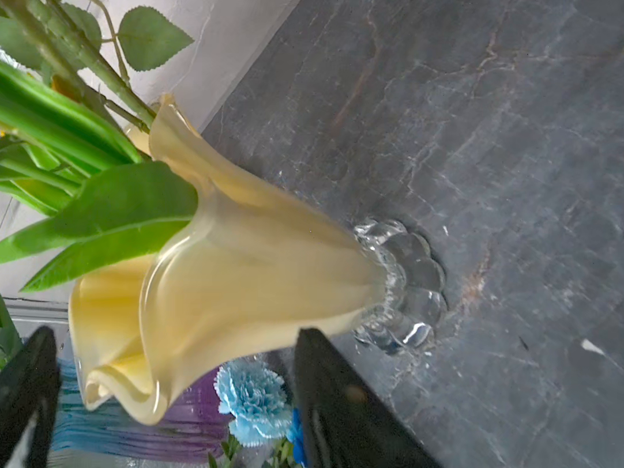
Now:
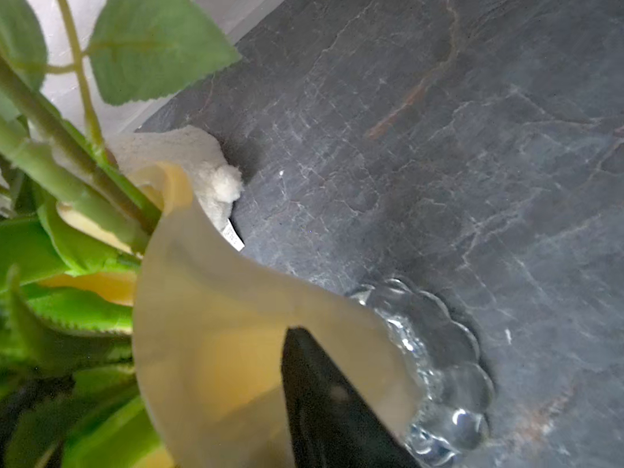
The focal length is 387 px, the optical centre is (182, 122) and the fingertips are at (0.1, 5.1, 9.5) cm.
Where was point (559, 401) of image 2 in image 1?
[483, 262]
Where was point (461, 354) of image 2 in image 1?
[417, 254]
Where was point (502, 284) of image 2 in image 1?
[434, 195]
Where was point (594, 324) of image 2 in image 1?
[492, 199]
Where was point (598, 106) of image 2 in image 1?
[464, 57]
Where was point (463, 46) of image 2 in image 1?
[382, 44]
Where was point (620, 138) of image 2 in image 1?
[480, 73]
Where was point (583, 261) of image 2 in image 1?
[477, 159]
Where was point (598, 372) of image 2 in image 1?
[501, 230]
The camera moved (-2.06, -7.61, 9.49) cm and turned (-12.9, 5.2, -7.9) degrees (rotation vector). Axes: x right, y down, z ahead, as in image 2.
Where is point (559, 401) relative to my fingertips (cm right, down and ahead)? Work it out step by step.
In image 1: (483, 262)
Lens distortion: small
Without the rotation = (483, 262) rotated by (12.9, -5.2, 7.9) degrees = (401, 197)
Parallax in y = 197 − 401 = -204 px
Pixels from centre = 197 − 122 = 75 px
Depth = (focal length × move down − pixels from centre × move ahead) / parallax = (387 × (-7.61) − 75 × 9.49) / (-204) = (-2945.07 − 711.75) / (-204) = -3656.82 / (-204) = 17.9 cm
Right of the camera ≈ 17.5 cm
Down from the camera ≈ 12.0 cm
Offset = (right, down, depth) − fingertips = (17.5, 12.0, 17.9) − (0.1, 5.1, 9.5) = (17.4, 6.9, 8.4) cm
Between the fingers? no
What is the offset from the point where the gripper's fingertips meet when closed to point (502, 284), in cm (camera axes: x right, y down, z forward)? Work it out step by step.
In image 1: (434, 195)
Lens distortion: small
Without the rotation = (434, 195) rotated by (12.9, -5.2, 7.9) degrees = (376, 135)
Parallax in y = 135 − 284 = -149 px
Pixels from centre = 135 − 122 = 13 px
Depth = (focal length × move down − pixels from centre × move ahead) / parallax = (387 × (-7.61) − 13 × 9.49) / (-149) = (-2945.07 − 123.37) / (-149) = -3068.44 / (-149) = 20.6 cm
Right of the camera ≈ 17.1 cm
Down from the camera ≈ 8.0 cm
Offset = (right, down, depth) − fingertips = (17.1, 8.0, 20.6) − (0.1, 5.1, 9.5) = (17.0, 2.9, 11.1) cm
Between the fingers? no
